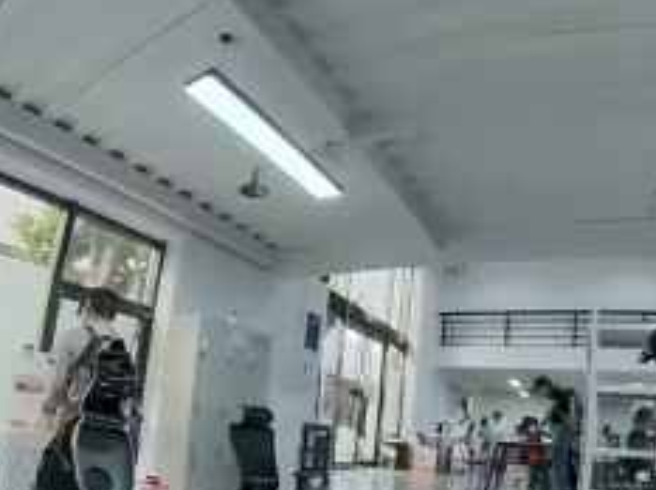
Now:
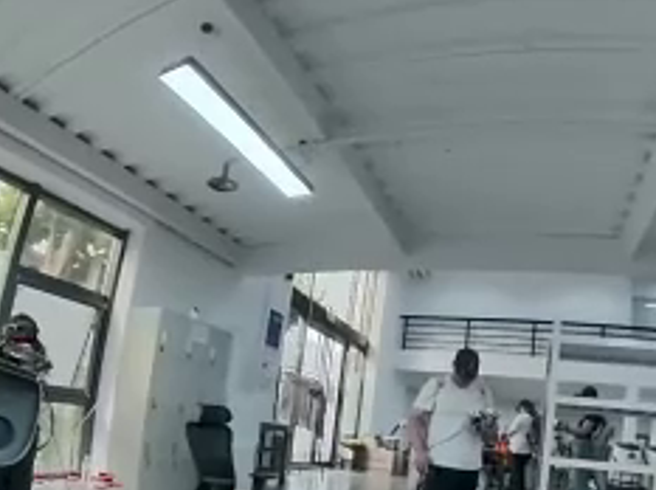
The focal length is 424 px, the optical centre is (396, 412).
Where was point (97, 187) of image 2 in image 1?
[132, 201]
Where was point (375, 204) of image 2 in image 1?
[405, 200]
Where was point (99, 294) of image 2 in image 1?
[141, 304]
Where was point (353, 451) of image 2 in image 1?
[396, 450]
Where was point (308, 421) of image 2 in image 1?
[350, 421]
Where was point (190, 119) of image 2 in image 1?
[217, 129]
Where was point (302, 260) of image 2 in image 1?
[336, 261]
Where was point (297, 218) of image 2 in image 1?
[328, 219]
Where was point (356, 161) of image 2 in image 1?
[382, 159]
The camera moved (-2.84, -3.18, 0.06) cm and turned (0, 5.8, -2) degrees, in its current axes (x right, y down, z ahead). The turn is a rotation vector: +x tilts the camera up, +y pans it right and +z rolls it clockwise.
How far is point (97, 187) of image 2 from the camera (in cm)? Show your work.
Match in image 1: (132, 201)
Lens distortion: too large to triangulate
Estimated depth ≈ 278.2 cm
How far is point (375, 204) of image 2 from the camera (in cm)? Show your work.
Match in image 1: (405, 200)
Lens distortion: too large to triangulate
Estimated depth ≈ 314.0 cm
